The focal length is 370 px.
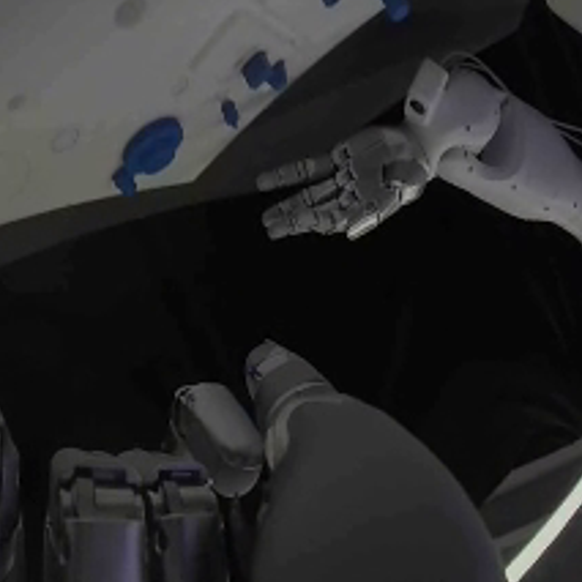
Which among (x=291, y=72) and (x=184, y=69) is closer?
(x=184, y=69)

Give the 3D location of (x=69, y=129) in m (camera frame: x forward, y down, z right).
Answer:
(0.212, -0.094, -0.139)

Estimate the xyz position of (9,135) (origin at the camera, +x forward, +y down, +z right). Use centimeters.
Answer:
(16.3, -8.0, -14.8)

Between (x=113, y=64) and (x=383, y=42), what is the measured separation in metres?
0.351

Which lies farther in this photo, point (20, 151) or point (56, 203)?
point (56, 203)

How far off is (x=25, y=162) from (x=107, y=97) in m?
0.065

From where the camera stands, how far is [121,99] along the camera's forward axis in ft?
0.758

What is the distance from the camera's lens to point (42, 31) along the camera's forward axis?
13.1 cm

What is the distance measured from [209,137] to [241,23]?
161 millimetres

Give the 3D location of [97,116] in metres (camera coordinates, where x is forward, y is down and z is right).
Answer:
(0.225, -0.103, -0.125)

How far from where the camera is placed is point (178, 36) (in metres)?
0.218

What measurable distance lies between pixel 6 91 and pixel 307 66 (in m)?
0.305

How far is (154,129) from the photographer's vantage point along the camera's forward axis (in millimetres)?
298

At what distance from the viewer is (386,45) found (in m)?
0.443

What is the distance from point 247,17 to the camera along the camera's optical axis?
9.66 inches

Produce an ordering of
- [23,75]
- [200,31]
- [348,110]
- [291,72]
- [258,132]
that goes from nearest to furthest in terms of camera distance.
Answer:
[23,75] < [200,31] < [291,72] < [258,132] < [348,110]

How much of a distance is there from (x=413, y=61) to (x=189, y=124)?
1.302 ft

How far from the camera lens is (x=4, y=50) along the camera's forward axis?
0.396 ft

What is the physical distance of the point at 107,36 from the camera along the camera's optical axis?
166 millimetres

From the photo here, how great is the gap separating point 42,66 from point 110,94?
0.228 ft

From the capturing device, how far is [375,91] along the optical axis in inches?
23.95

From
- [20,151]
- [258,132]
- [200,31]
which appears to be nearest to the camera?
[20,151]
